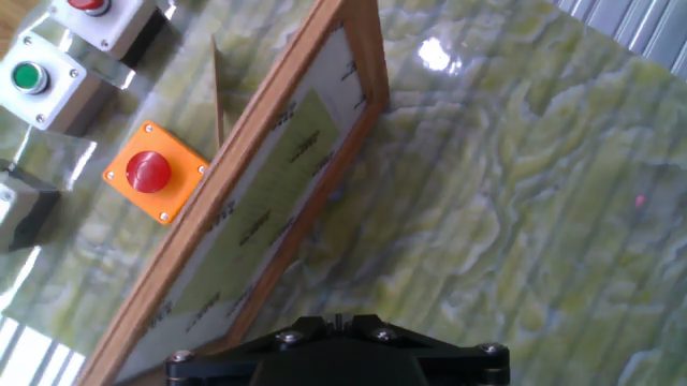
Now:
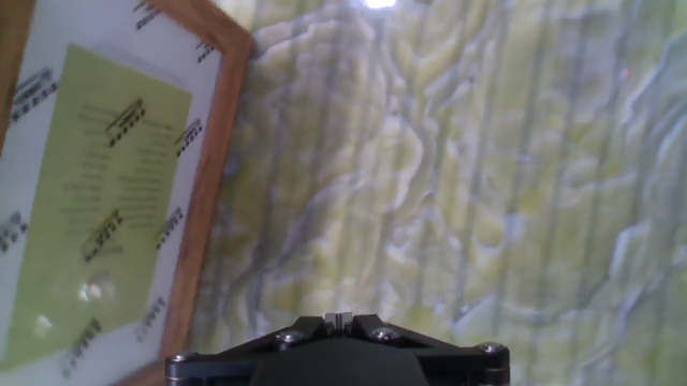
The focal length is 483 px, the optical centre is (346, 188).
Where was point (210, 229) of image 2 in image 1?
[299, 239]
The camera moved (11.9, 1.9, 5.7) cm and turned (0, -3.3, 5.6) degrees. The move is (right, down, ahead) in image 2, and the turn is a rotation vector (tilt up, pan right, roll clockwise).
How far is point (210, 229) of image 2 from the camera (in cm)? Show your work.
Same point in image 1: (299, 239)
Lens distortion: small
Corrected for the turn = (299, 239) rotated by (0, 3.3, -5.6) degrees = (332, 242)
Parallax in x = 332 − 210 = 122 px
Pixels from centre = 332 − 346 = -14 px
Depth = (focal length × move right − pixels from centre × move ahead) / parallax = (483 × 11.9 − (-14) × 5.7) / 122 = (5747.7 − (-79.8)) / 122 = 5827.5 / 122 = 47.8 cm
